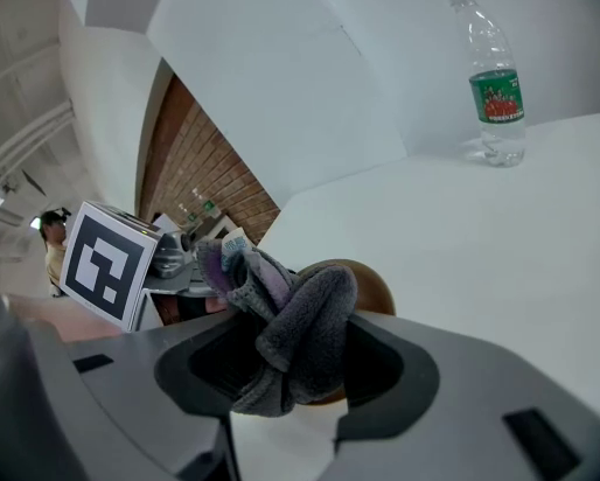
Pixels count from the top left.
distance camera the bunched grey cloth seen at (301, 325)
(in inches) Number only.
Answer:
3.4
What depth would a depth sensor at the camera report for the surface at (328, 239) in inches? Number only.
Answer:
10.7
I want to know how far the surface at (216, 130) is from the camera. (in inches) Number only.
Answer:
25.3
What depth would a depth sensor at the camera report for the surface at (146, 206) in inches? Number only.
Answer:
70.8
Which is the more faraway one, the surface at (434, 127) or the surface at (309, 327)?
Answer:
surface at (434, 127)
